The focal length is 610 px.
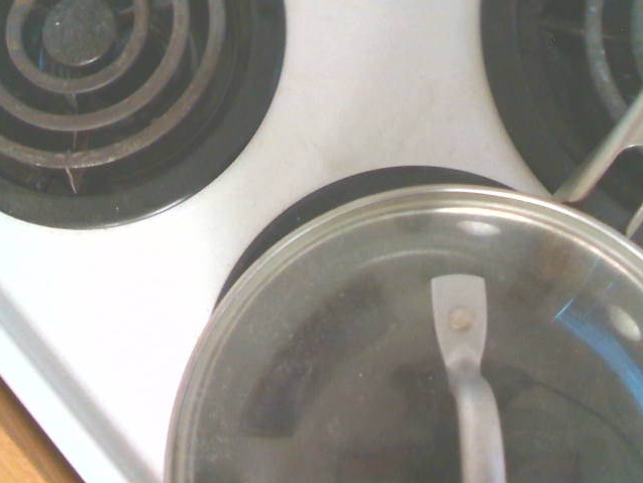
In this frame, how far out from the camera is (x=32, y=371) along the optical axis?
273mm

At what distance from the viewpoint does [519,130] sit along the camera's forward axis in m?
0.27

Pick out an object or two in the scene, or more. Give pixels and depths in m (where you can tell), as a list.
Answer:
- burner [110, 100]: 0.286 m
- lid [422, 344]

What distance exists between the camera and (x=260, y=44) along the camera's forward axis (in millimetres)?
286

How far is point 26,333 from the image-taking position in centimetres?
28.0

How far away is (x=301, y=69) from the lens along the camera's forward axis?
28.8cm

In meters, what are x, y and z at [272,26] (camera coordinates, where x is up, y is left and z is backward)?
(0.100, 0.023, -0.287)

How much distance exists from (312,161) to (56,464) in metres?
0.17

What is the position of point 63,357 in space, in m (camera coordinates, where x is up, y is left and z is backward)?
(-0.052, 0.117, -0.280)

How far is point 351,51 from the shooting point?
288 millimetres

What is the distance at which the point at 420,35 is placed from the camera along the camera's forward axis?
0.940 ft

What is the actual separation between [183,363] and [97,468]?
5.6 centimetres

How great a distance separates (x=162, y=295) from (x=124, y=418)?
5.6 centimetres

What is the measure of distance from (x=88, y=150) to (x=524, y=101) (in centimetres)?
19.8

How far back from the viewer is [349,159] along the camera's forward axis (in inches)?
11.13
